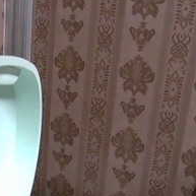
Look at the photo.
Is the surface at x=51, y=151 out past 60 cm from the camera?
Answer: Yep.
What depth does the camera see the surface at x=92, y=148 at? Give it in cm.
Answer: Approx. 80 cm.
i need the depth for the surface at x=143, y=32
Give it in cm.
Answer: Approx. 72 cm.
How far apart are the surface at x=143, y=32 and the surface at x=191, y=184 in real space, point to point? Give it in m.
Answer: Approx. 0.29 m.
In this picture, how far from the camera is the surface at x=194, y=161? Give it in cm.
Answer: Approx. 71 cm.
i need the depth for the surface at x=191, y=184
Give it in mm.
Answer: Approx. 719 mm.
